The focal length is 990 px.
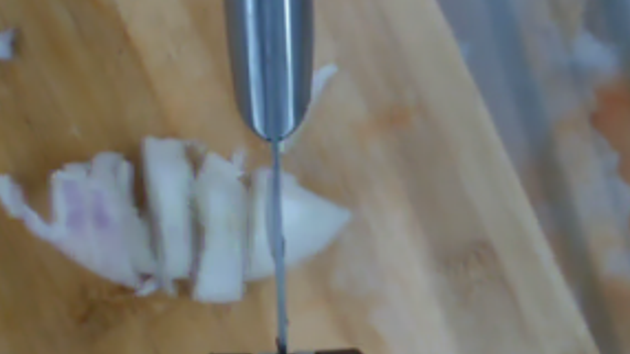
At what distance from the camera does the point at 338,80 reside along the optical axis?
1.110 ft

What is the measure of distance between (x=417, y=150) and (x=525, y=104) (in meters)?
0.049

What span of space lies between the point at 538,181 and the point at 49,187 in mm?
176

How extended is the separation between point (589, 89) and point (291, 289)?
0.131 metres

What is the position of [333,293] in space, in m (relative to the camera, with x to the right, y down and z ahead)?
(0.007, 0.041, 0.352)

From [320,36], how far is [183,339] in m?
0.115

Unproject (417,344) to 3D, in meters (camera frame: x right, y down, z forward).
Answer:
(0.036, 0.059, 0.359)

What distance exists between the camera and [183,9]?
32.9 cm

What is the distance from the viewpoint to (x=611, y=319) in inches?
15.07

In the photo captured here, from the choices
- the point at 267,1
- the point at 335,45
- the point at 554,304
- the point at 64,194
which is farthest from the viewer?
the point at 554,304

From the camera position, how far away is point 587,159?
1.216 ft

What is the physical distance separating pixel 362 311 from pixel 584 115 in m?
0.109

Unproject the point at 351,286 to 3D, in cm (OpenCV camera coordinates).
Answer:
(1.3, 3.8, 35.2)

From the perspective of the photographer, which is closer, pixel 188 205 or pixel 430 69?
pixel 188 205

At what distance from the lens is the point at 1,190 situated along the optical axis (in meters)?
0.331

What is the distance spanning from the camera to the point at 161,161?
0.327 m

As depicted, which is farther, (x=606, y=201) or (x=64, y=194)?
(x=606, y=201)

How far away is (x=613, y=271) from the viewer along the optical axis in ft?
1.245

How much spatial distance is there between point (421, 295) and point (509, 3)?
4.32 inches

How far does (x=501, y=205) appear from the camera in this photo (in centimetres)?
35.3

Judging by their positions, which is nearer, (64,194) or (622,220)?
(64,194)

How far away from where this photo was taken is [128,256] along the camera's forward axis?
317 millimetres

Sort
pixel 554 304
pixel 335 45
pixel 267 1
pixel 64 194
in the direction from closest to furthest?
pixel 267 1 < pixel 64 194 < pixel 335 45 < pixel 554 304
